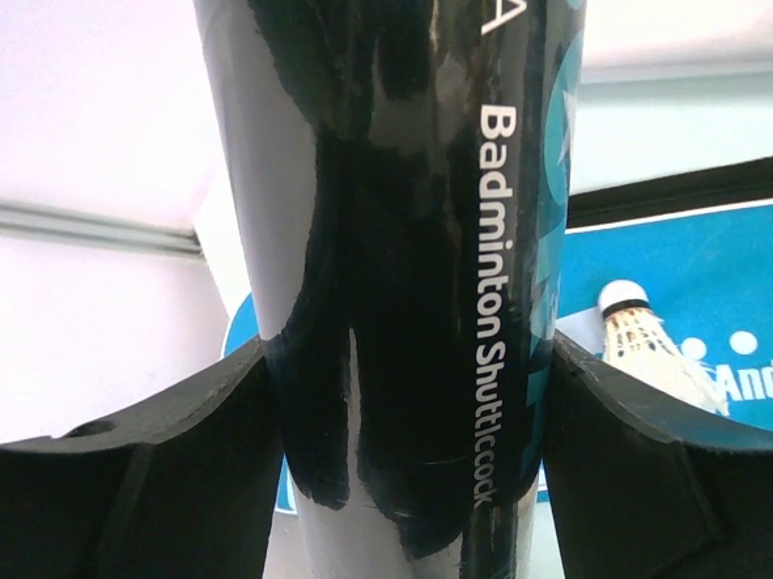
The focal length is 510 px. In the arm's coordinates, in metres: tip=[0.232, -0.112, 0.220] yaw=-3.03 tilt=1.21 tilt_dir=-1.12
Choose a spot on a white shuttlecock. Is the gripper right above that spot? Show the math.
White shuttlecock: pixel (641, 349)
Where the gripper would land: (624, 348)
Gap right in the picture ≈ 0.009 m
Gap up in the picture ≈ -0.001 m
Picture right, in the arm's axes = (cos(yaw), sin(yaw)) = (cos(-3.03), sin(-3.03)) = (-0.994, -0.111)
Picture up, in the arm's axes = (-sin(yaw), cos(yaw)) = (0.111, -0.994)
Move = gap right × picture right + gap up × picture up = 0.009 × (-0.994, -0.111) + (-0.001) × (0.111, -0.994) = (-0.009, 0.000) m
New position = tip + move = (0.232, -0.112) + (-0.009, 0.000) = (0.223, -0.112) m
Length of the move = √((-0.009)² + 0.000²) = 0.009 m
Lined up (within 0.02 m)? 0.009 < 0.02, so yes
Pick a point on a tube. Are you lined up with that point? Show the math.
Tube: pixel (394, 88)
Where the gripper would land: (624, 348)
Gap right in the picture ≈ 0.056 m, after correcting for the viewing angle (in raw pixels, the point is left of the landing spot)
Gap up in the picture ≈ 0.025 m
Picture right, in the arm's axes = (cos(yaw), sin(yaw)) = (cos(-3.03), sin(-3.03)) = (-0.994, -0.111)
Picture up, in the arm's axes = (-sin(yaw), cos(yaw)) = (0.111, -0.994)
Move = gap right × picture right + gap up × picture up = 0.056 × (-0.994, -0.111) + 0.025 × (0.111, -0.994) = (-0.053, -0.031) m
New position = tip + move = (0.232, -0.112) + (-0.053, -0.031) = (0.179, -0.143) m
Length of the move = √((-0.053)² + (-0.031)²) = 0.061 m
Lined up (within 0.02 m)? 0.061 ≥ 0.02, so no
